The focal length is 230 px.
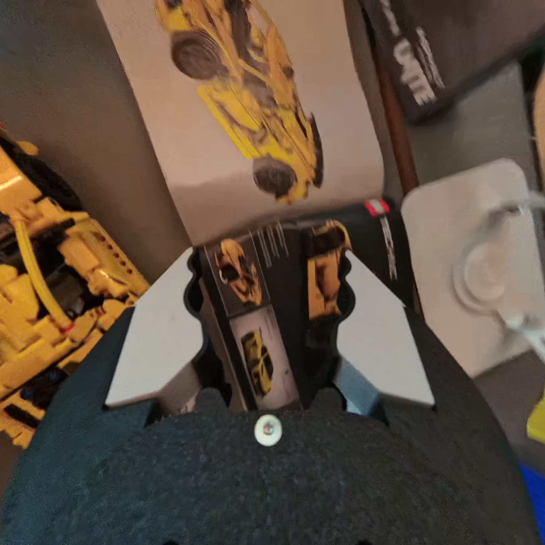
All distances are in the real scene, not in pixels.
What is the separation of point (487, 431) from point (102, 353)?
104 millimetres

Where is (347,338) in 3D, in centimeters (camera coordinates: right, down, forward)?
(2.5, 2.2, 7.5)

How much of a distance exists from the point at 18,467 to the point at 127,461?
10.78 inches

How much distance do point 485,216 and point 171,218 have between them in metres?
0.336

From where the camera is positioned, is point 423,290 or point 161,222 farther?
point 423,290

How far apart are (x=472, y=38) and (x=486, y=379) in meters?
0.345

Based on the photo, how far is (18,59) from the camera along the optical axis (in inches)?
6.85

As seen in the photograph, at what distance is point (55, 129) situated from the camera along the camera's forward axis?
0.182 m

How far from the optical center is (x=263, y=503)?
0.131 ft

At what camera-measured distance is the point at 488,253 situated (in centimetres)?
25.6

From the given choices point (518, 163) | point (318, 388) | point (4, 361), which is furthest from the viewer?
point (518, 163)

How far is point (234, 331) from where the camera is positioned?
209 millimetres

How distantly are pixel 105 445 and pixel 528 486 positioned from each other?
0.427m

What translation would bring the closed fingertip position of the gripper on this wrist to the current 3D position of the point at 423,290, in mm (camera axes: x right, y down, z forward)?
(167, 35, 100)

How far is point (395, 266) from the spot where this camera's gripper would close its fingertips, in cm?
13.9

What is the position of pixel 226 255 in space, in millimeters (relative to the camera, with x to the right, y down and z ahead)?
(-40, -14, 197)

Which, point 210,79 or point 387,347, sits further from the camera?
point 210,79

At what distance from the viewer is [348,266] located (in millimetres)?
115

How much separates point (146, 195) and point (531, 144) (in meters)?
0.444

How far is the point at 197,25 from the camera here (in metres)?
0.191

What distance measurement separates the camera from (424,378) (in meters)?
0.064

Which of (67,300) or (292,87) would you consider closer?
(67,300)

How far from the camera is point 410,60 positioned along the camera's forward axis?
20.4cm

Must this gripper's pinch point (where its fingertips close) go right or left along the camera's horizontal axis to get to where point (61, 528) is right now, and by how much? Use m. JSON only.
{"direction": "left", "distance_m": 0.034}

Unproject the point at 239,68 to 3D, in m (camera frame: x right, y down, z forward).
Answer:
(-0.028, -0.177, 0.199)

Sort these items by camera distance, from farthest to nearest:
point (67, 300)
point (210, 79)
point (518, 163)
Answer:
point (518, 163) > point (210, 79) > point (67, 300)

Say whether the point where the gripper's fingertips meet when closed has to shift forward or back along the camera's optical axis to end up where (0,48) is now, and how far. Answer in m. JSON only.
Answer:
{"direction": "forward", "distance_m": 0.019}
